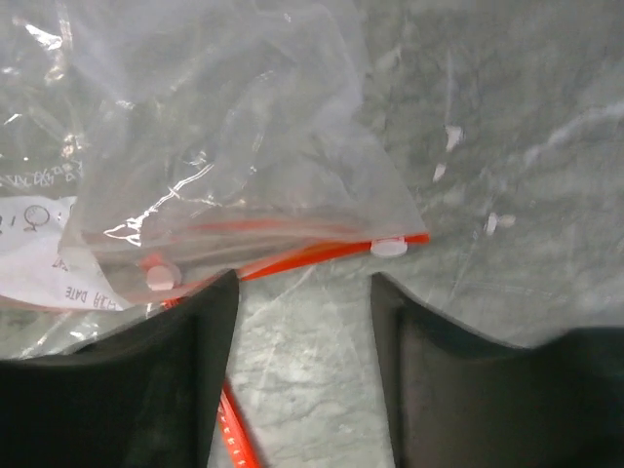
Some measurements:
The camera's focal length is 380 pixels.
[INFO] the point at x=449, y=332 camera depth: 3.3 inches.
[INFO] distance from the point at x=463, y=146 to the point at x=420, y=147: 0.7 inches.
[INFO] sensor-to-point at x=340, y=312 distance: 7.4 inches.
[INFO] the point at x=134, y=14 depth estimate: 7.5 inches.
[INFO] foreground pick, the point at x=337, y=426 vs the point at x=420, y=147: The point at x=420, y=147.
